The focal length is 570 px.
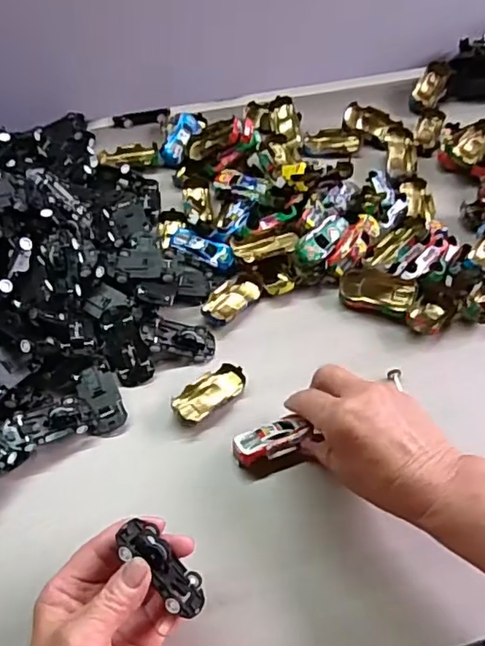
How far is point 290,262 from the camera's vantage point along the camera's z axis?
527mm

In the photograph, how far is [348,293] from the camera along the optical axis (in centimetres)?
51.7

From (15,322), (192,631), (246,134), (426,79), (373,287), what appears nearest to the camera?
(192,631)

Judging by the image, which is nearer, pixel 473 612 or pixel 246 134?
pixel 473 612

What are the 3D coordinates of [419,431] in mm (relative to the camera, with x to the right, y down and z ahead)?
(110, 68, 355)

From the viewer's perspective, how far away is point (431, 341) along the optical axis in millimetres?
500

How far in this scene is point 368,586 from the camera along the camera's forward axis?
1.200 ft

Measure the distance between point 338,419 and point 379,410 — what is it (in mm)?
26

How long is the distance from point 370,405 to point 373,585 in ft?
0.407

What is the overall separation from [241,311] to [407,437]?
0.671ft

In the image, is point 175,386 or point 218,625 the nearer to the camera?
point 218,625

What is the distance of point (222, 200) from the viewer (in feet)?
1.940

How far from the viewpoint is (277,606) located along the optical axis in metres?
0.359

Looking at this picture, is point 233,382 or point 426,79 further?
point 426,79

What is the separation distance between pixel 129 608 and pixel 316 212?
390 mm

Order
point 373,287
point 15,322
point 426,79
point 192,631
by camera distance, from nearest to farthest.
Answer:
point 192,631 → point 15,322 → point 373,287 → point 426,79

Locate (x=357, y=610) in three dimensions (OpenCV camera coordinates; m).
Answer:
(0.076, 0.189, 0.358)

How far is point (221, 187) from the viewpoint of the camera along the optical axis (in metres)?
0.585

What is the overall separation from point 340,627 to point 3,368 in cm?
29.6

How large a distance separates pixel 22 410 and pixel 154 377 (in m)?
0.108

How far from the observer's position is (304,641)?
1.135ft

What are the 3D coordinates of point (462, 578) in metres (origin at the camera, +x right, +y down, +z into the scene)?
(0.144, 0.168, 0.363)

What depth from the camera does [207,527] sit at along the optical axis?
38.8cm
